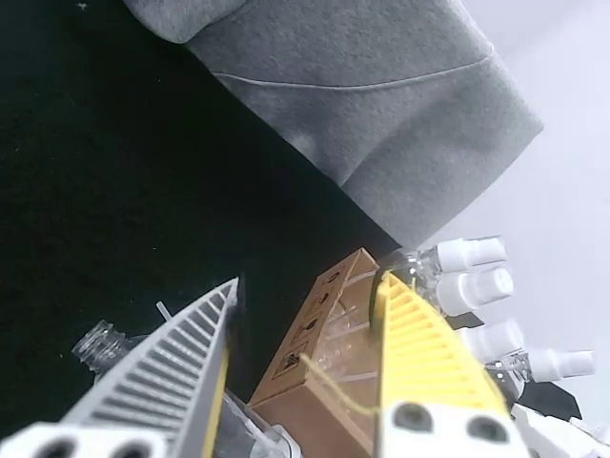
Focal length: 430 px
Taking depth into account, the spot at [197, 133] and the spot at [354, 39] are 15 centimeters apart.
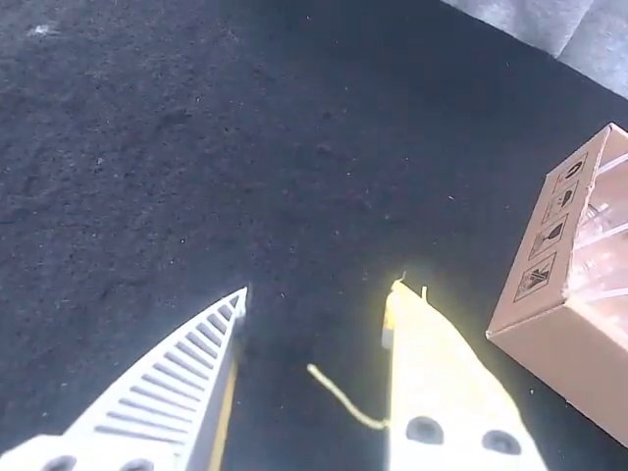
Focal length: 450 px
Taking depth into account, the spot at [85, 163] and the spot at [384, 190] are 15 centimeters apart.
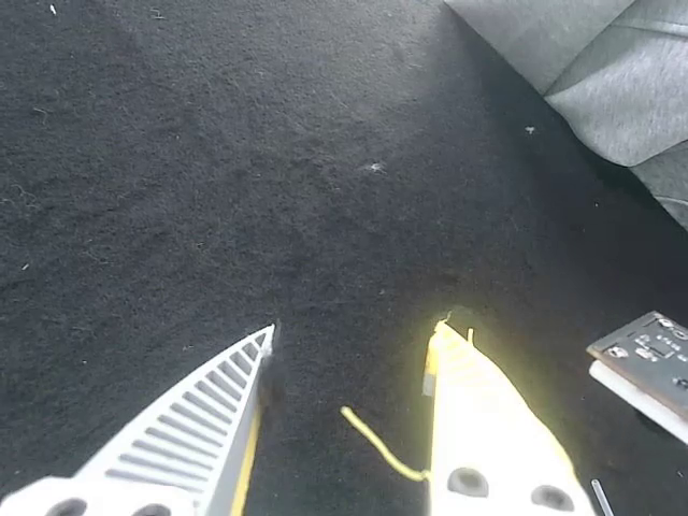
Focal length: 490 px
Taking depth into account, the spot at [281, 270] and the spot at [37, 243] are 10 centimeters apart.
